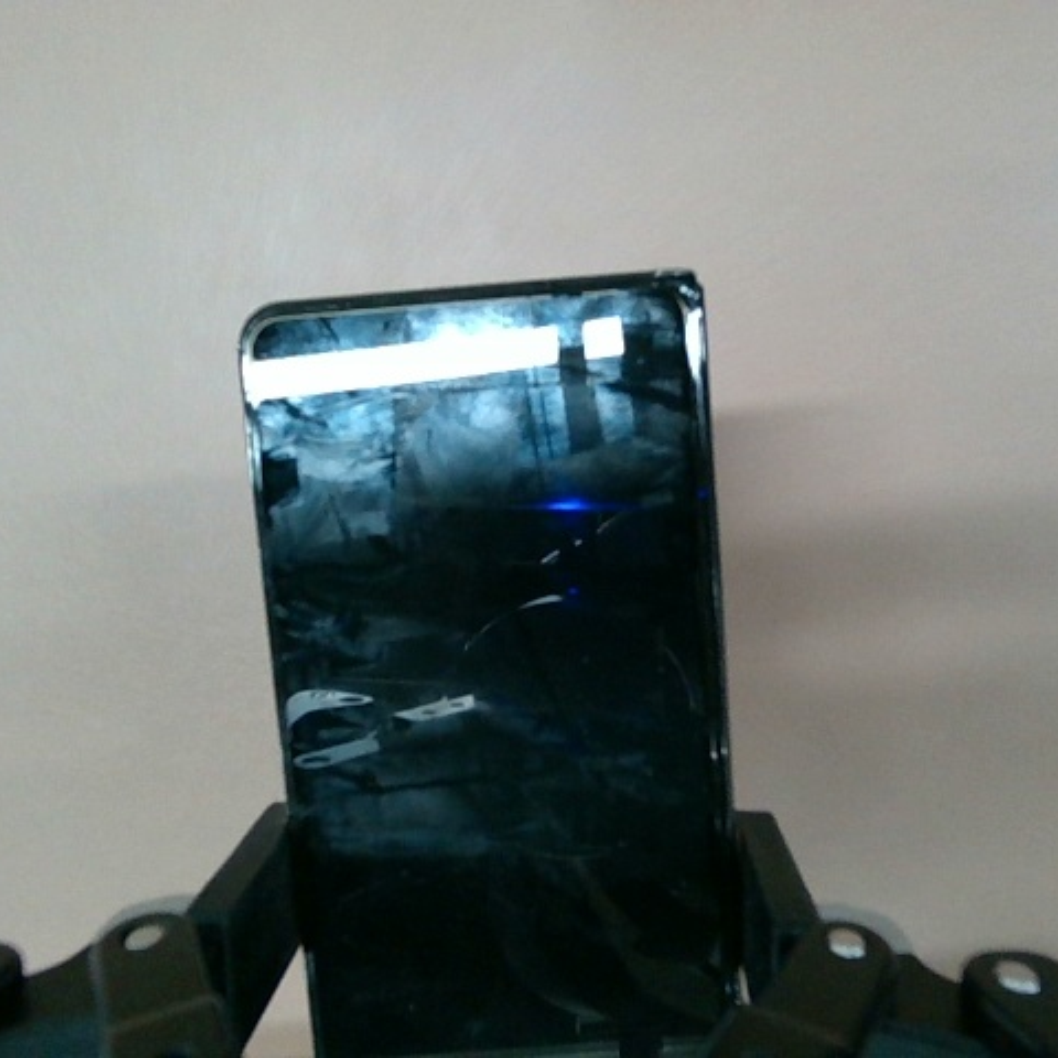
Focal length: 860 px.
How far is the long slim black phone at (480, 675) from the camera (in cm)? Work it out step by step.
Actual size ≈ 7.3 cm
Edges: (277, 688), (721, 660)
Size in the image = sqrt((721 - 277)^2 + (688 - 660)^2) = 445 px
Depth = focal length * actual size / size in the image = 860 * 7.3 / 445 = 14.1 cm
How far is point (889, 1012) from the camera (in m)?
0.10
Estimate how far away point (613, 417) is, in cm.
13.6
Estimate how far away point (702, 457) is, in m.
0.14
